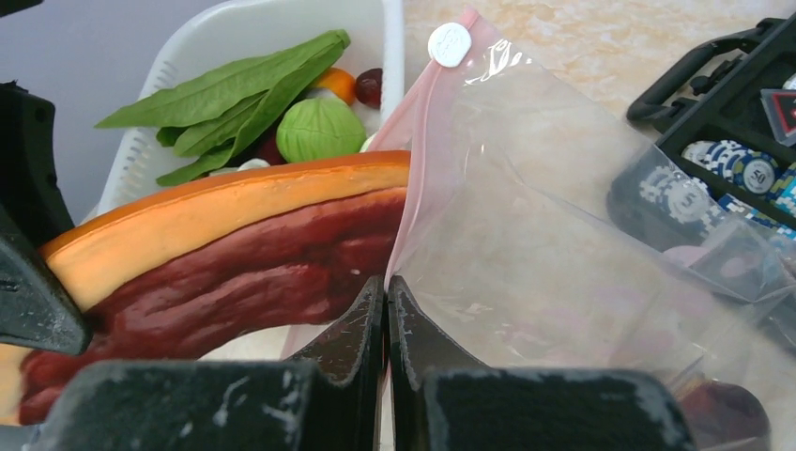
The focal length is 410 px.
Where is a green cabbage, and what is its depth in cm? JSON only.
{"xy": [320, 130], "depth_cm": 42.6}
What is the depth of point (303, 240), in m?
0.183
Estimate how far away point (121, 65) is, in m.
0.618
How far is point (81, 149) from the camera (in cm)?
61.9
